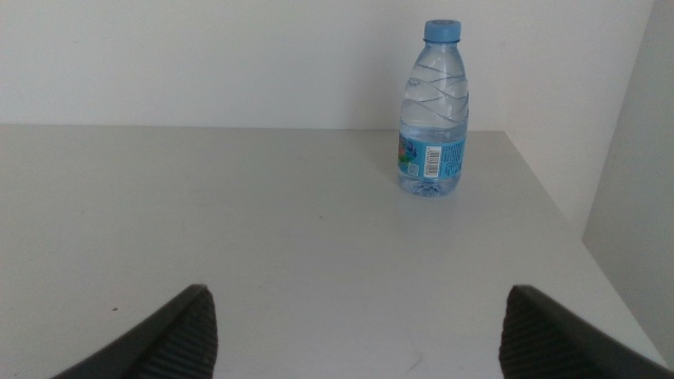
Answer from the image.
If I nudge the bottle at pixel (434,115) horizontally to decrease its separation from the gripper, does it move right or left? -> left
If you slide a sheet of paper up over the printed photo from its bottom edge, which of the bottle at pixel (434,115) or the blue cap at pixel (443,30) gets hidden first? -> the bottle
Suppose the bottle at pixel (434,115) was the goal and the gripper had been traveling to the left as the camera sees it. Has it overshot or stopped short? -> overshot
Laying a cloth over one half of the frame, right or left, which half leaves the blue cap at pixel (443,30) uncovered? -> left
